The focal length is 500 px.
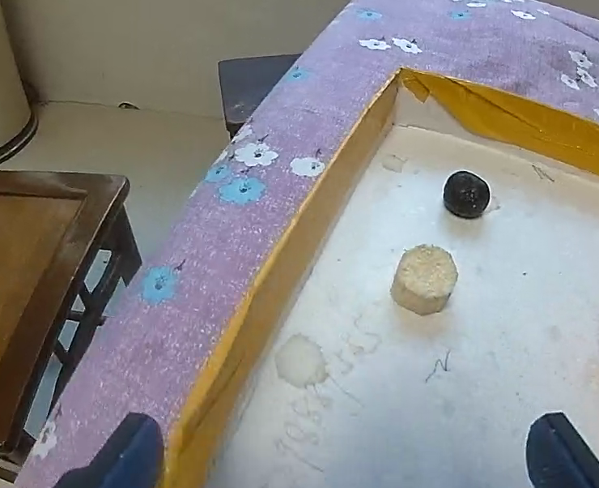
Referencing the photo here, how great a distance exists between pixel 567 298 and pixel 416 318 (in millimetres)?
84

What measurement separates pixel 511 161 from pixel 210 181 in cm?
19.1

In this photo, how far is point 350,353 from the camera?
0.207m

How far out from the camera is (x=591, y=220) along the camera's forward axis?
0.267 m

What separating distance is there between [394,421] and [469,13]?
0.460 metres

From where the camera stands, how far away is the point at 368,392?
19.4 cm

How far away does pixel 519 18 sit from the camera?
0.479 m

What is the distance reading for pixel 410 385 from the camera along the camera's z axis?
19.6cm

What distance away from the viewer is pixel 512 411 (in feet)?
0.611

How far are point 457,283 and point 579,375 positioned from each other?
75 millimetres

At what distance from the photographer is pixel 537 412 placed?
18.5 cm

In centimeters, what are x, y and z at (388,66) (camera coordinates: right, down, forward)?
(7.0, -14.4, 37.8)

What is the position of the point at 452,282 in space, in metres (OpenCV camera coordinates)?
(0.069, 0.017, 0.216)

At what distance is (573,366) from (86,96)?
1.921m

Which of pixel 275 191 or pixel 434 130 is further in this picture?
pixel 434 130

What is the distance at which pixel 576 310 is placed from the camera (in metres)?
0.222

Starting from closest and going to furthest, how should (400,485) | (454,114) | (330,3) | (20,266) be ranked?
(400,485) < (454,114) < (20,266) < (330,3)

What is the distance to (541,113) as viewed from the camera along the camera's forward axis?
0.935 ft

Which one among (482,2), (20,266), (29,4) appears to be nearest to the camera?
(482,2)

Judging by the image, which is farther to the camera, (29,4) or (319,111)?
(29,4)

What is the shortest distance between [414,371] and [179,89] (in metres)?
1.588

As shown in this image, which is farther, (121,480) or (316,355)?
(316,355)

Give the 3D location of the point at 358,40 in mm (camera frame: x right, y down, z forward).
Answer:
(49, -181, 413)
